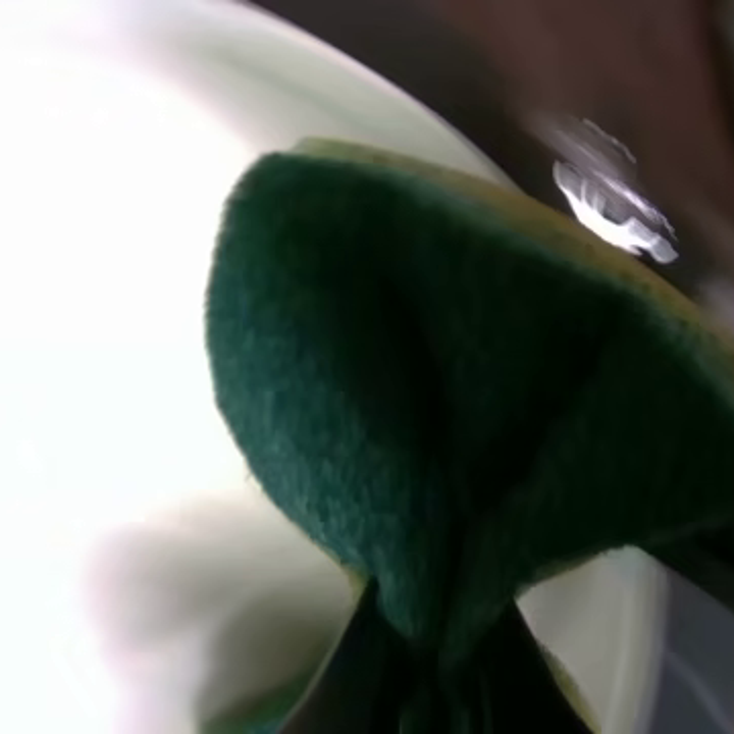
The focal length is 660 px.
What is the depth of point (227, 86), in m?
0.100
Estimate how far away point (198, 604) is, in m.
0.110
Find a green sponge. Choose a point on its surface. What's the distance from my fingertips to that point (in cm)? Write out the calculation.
Where the fingertips would meet: pixel (433, 603), depth ~ 9.5 cm
Green sponge: pixel (500, 416), depth ~ 8.7 cm
Ahead = object depth - fingertip depth = 8.7 - 9.5 = -0.8 cm
Right of the fingertips ~ 0.9 cm
Down from the fingertips ~ -2.7 cm
Straight-line distance = sqrt(ahead**2 + right**2 + down**2) = sqrt((-0.8)**2 + 0.9**2 + (-2.7)**2) = 3.0 cm
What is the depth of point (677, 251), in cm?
14.6
